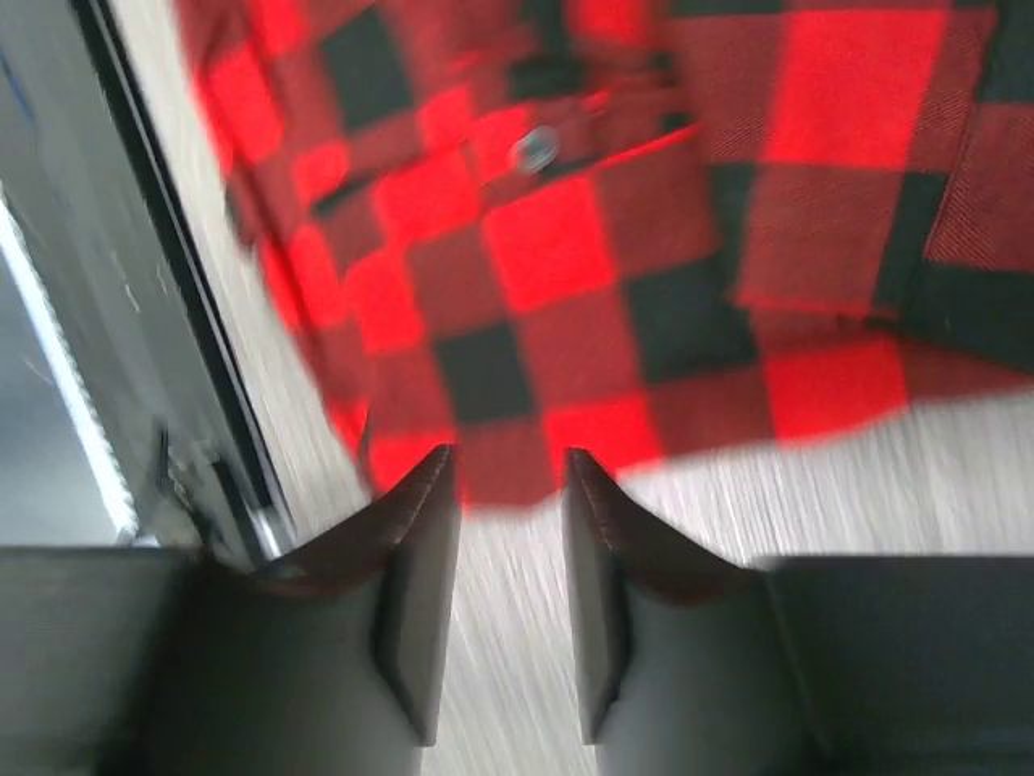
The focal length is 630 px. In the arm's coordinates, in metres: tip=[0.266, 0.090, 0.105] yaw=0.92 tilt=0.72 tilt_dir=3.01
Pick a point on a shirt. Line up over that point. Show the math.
Shirt: at (637, 233)
Where the gripper would land: (608, 380)
Error right in the image ≈ 0.009 m
Error up in the image ≈ 0.051 m
Image right, in the arm's axes = (cos(yaw), sin(yaw)) = (cos(0.92), sin(0.92)) = (0.606, 0.796)
Image up, in the arm's axes = (-sin(yaw), cos(yaw)) = (-0.796, 0.606)
Move = error right * image right + error up * image up = 0.009 * (0.606, 0.796) + 0.051 * (-0.796, 0.606) = (-0.035, 0.038) m
Target = tip + move = (0.266, 0.090) + (-0.035, 0.038) = (0.231, 0.128) m
Distance to move = sqrt((-0.035)^2 + 0.038^2) = 0.052 m
Lined up before the move (within 0.02 m)? 0.052 >= 0.02, so no
